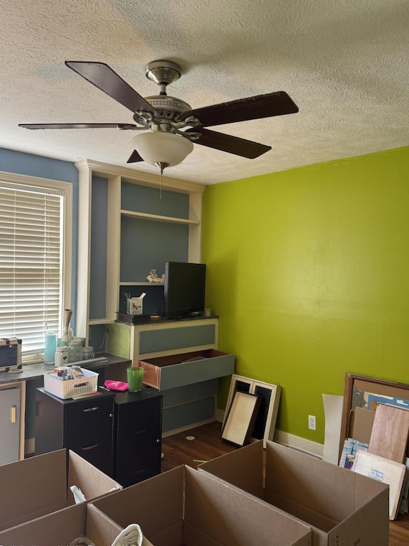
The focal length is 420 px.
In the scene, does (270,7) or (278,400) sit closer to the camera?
(270,7)

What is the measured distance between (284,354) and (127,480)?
1755 mm

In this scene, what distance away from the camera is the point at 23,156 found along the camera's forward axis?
3.55 m

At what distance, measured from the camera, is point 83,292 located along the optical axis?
379 cm

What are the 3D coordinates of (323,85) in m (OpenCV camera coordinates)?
(0.60, -0.95, 2.15)

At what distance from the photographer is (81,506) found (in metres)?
1.16

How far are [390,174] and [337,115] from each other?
0.97 m

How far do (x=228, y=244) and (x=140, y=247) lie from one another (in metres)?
0.92

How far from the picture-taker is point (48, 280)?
12.3ft

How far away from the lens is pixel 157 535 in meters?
1.29

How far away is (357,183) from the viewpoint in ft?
11.4

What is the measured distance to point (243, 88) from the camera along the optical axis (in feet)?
7.29

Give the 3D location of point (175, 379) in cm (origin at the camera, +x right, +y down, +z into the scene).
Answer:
(-26, 95, 378)

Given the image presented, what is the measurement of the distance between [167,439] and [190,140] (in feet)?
9.79

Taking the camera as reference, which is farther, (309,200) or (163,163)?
(309,200)

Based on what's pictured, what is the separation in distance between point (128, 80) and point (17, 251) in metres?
2.00

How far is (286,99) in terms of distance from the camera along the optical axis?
1.58 meters

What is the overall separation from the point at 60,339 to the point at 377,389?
2628 millimetres

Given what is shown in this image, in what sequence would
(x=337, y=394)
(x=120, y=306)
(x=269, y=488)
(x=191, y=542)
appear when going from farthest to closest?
(x=120, y=306) > (x=337, y=394) > (x=269, y=488) > (x=191, y=542)

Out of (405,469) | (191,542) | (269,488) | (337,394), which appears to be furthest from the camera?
(337,394)

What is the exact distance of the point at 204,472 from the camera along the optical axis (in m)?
1.35

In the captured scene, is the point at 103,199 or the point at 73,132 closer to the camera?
the point at 73,132

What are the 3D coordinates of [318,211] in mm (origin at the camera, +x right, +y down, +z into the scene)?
(996, -539, 3716)
